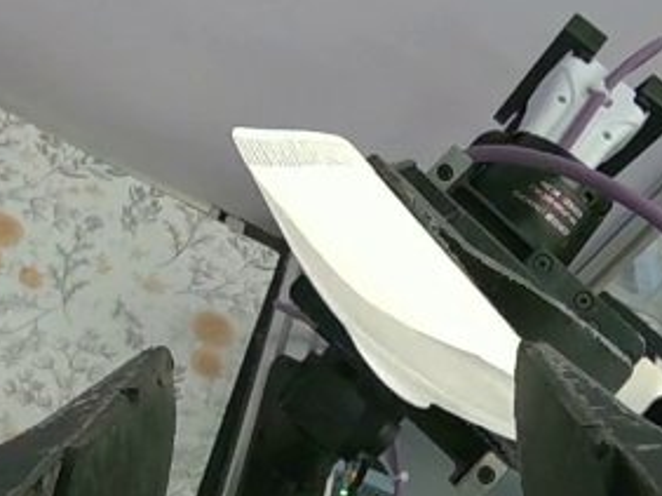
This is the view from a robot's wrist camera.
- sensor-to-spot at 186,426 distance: 29.6 inches
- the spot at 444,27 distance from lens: 33.0 inches
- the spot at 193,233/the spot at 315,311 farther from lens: the spot at 193,233
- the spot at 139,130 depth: 37.6 inches
